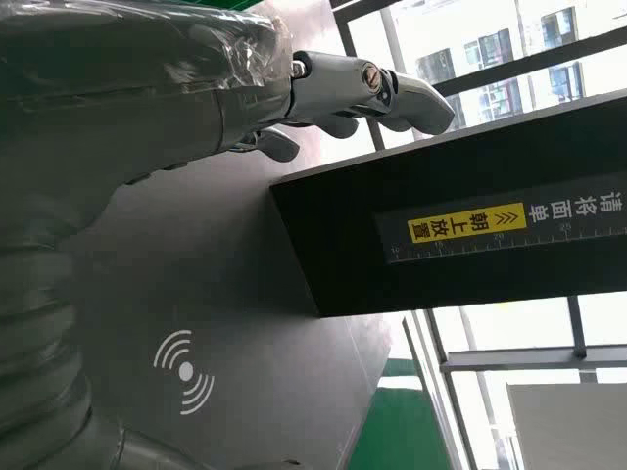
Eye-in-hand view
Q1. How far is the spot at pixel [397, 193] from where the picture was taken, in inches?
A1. about 13.5 inches

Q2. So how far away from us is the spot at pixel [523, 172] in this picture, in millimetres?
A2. about 294 millimetres

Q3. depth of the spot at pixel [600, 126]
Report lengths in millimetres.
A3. about 264 millimetres

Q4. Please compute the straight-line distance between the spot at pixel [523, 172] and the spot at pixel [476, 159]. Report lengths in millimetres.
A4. about 35 millimetres

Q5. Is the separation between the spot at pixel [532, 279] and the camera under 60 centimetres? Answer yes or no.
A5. yes

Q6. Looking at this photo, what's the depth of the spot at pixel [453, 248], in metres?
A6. about 0.338 metres

